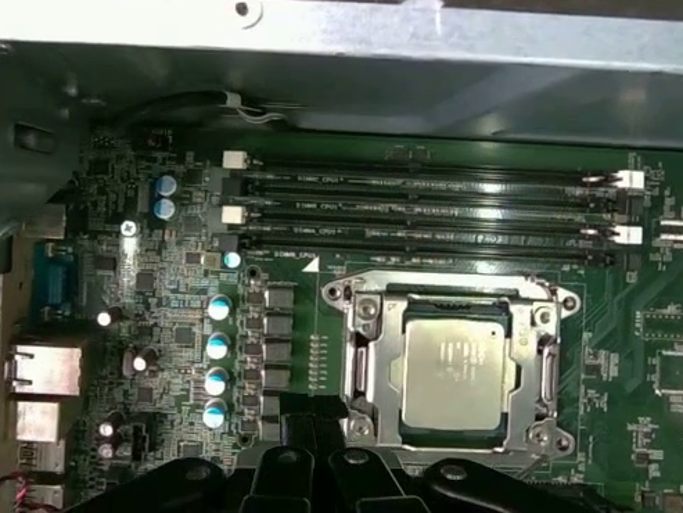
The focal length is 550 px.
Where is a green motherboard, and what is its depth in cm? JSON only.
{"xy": [200, 228], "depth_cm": 21.6}
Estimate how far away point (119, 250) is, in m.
0.217
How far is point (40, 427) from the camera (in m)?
0.188
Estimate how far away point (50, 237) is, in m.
0.192
